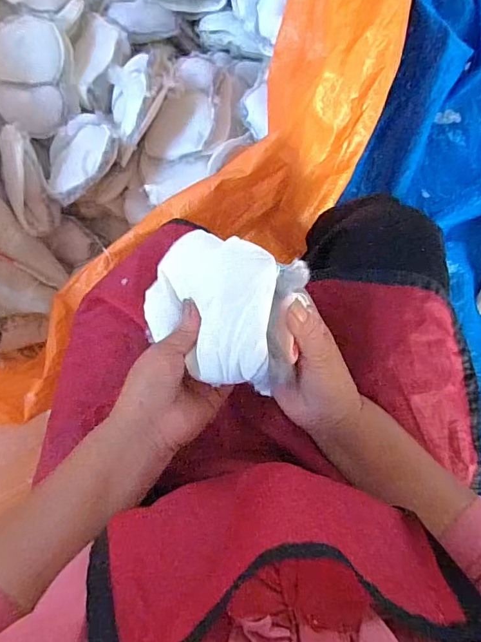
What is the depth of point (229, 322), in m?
0.34
